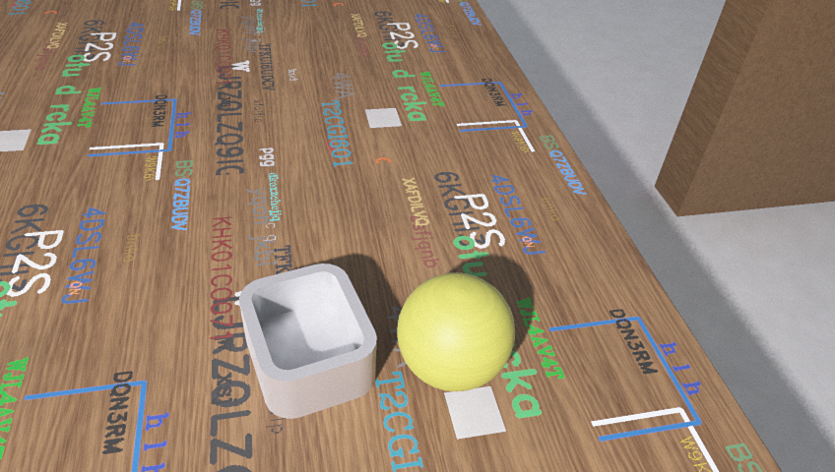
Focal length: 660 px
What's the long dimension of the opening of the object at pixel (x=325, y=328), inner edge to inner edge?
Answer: around 6.3 cm
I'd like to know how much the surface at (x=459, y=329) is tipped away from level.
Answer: around 37 deg
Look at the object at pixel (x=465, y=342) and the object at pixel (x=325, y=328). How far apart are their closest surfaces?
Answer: around 1.2 cm
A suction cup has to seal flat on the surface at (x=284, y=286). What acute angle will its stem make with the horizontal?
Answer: around 1 deg
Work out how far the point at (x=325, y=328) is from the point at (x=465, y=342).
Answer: around 10.2 cm
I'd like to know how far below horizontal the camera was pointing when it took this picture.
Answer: around 42 deg
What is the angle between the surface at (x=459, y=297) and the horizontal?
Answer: around 8 deg
